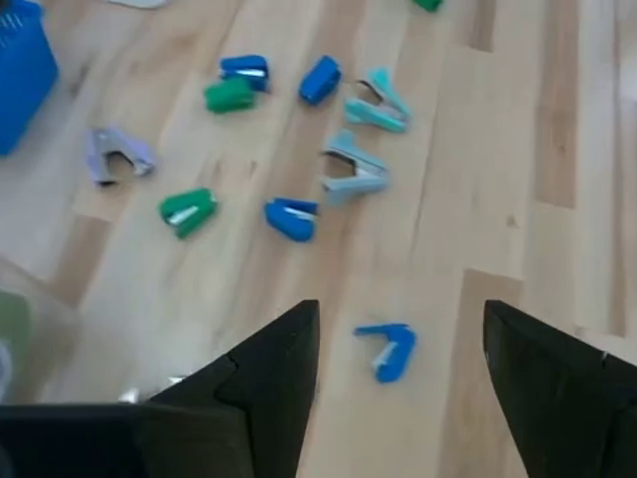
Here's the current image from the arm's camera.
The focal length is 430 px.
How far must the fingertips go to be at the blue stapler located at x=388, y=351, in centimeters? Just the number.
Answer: 19.3
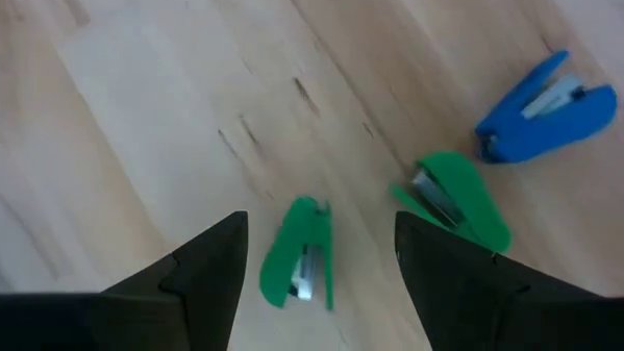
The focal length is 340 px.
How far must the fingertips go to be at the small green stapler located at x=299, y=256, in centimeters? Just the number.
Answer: 1.7
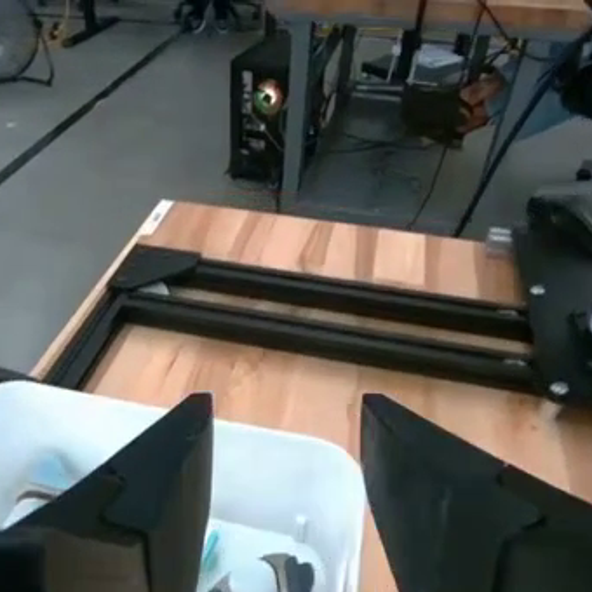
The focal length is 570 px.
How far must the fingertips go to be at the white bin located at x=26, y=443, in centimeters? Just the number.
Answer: 23.0
